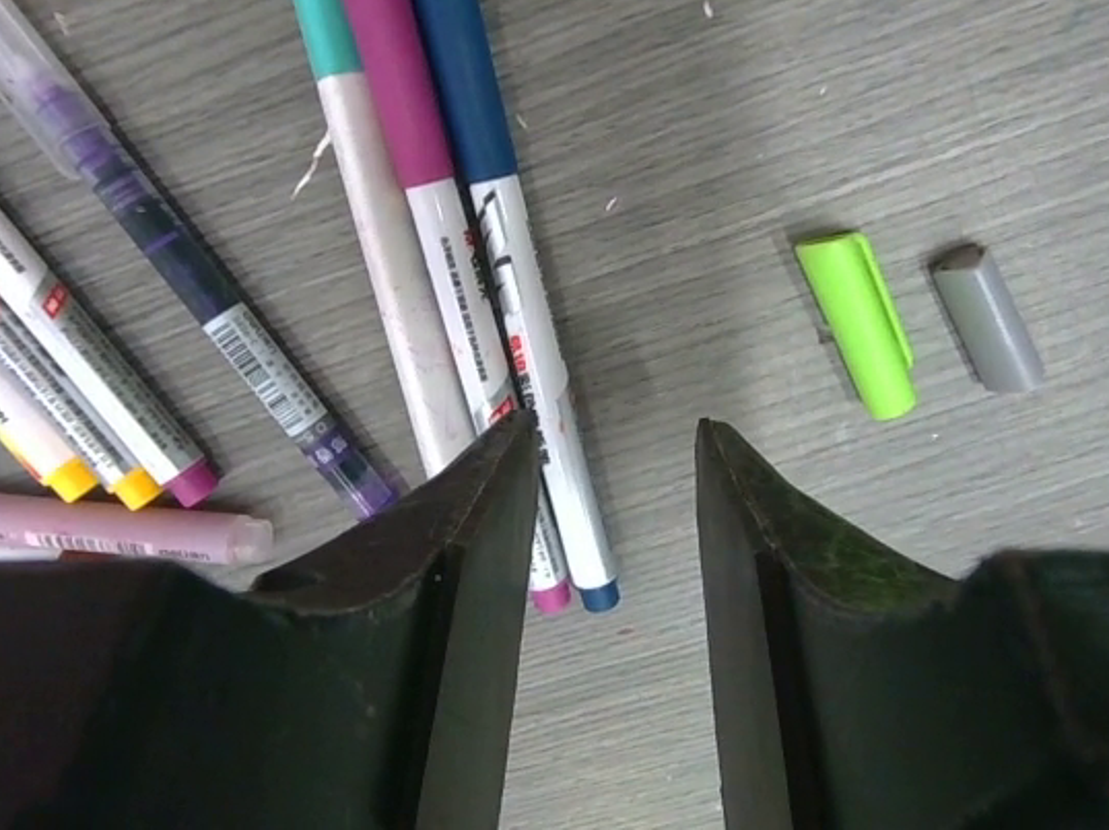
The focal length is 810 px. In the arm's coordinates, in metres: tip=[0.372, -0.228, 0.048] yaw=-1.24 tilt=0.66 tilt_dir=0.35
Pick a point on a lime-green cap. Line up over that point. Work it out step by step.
Lime-green cap: pixel (842, 268)
Where the gripper would land: (616, 385)
Offset right in the image ~ 0.045 m
Offset up in the image ~ 0.028 m
Image right, in the arm's axes = (cos(yaw), sin(yaw)) = (cos(-1.24), sin(-1.24)) = (0.325, -0.946)
Image up, in the arm's axes = (-sin(yaw), cos(yaw)) = (0.946, 0.325)
Move = offset right * image right + offset up * image up = 0.045 * (0.325, -0.946) + 0.028 * (0.946, 0.325) = (0.041, -0.033) m
Target = tip + move = (0.372, -0.228) + (0.041, -0.033) = (0.413, -0.261) m
Distance to move = sqrt(0.041**2 + (-0.033)**2) = 0.053 m
Lined up before moving (within 0.02 m)? 0.053 >= 0.02, so no
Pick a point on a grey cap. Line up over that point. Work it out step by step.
Grey cap: pixel (969, 285)
Where the gripper would land: (616, 385)
Offset right in the image ~ 0.071 m
Offset up in the image ~ 0.025 m
Image right, in the arm's axes = (cos(yaw), sin(yaw)) = (cos(-1.24), sin(-1.24)) = (0.325, -0.946)
Image up, in the arm's axes = (-sin(yaw), cos(yaw)) = (0.946, 0.325)
Move = offset right * image right + offset up * image up = 0.071 * (0.325, -0.946) + 0.025 * (0.946, 0.325) = (0.047, -0.059) m
Target = tip + move = (0.372, -0.228) + (0.047, -0.059) = (0.419, -0.287) m
Distance to move = sqrt(0.047**2 + (-0.059)**2) = 0.075 m
Lined up before moving (within 0.02 m)? 0.075 >= 0.02, so no
